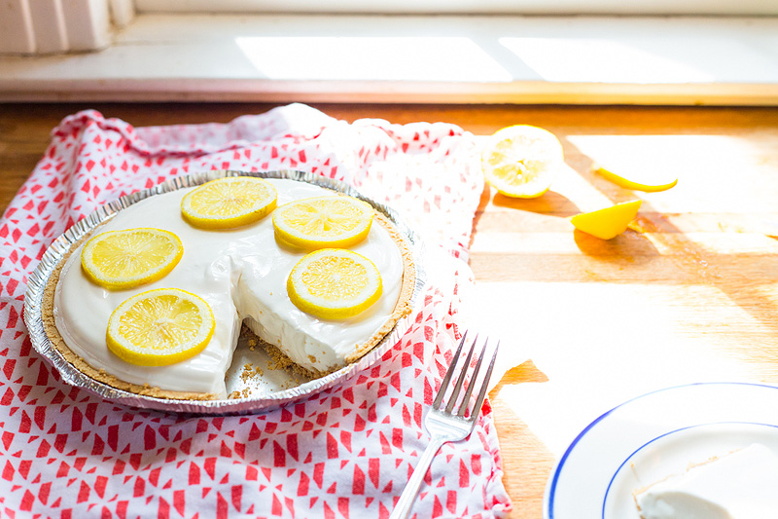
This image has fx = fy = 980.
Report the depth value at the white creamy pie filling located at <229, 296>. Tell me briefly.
Looks like 22.3 in.

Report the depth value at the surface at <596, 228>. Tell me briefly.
Looks like 26.4 in.

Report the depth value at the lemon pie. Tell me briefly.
Looks like 22.5 in.

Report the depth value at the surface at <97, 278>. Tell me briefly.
Looks like 21.9 in.

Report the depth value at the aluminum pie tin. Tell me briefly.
Looks like 22.3 in.

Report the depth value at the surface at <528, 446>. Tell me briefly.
Looks like 20.8 in.

